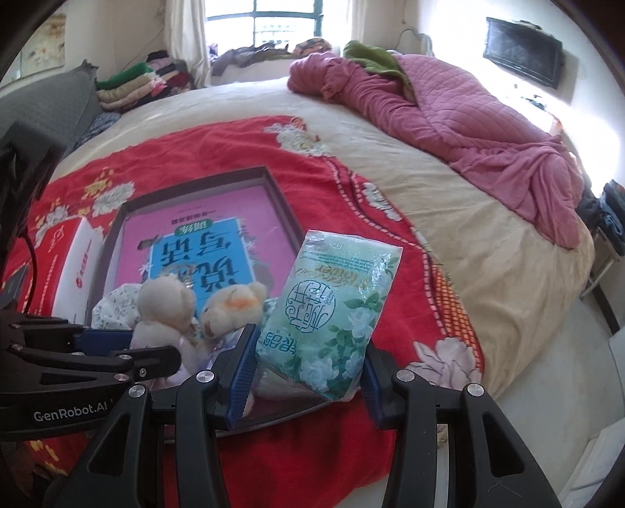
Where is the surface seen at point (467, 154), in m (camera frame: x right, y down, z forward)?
(0.363, -0.257, 0.417)

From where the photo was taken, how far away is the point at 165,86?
1.203 m

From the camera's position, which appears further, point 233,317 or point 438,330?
point 438,330

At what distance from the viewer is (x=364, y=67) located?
0.678 metres

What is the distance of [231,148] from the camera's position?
1.293ft

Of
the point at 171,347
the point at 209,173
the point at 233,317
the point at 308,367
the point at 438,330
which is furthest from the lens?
the point at 209,173

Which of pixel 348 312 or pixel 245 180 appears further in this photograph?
pixel 245 180

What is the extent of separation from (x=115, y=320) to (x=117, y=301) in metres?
0.021

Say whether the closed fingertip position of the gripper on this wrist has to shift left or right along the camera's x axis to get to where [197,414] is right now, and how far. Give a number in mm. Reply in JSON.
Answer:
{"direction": "left", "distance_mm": 34}

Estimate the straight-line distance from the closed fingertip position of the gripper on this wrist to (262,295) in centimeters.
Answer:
5.4

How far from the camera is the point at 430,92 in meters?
0.537

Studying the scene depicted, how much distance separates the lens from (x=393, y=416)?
6.2 cm

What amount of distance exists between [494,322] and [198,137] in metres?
0.647

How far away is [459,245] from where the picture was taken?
27.1 centimetres

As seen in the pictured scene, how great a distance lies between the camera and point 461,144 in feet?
1.398

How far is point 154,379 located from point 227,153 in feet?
1.296

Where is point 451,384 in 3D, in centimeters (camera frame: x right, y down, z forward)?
(12.4, 10.0, 16.3)

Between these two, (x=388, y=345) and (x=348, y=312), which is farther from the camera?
(x=388, y=345)

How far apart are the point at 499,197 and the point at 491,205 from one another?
0.212 ft

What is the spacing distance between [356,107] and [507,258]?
669mm

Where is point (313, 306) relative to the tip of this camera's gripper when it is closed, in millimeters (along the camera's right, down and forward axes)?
(1, -20, -27)

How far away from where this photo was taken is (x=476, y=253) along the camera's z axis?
0.265m

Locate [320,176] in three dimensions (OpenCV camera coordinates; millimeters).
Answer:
(18, -133, 336)

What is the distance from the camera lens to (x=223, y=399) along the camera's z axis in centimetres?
6.9

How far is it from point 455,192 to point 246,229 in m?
0.364

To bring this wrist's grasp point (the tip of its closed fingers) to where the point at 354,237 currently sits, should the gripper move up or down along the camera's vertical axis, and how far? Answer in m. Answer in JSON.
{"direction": "up", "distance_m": 0.051}

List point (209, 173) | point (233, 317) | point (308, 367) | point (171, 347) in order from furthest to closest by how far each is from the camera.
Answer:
point (209, 173), point (233, 317), point (171, 347), point (308, 367)
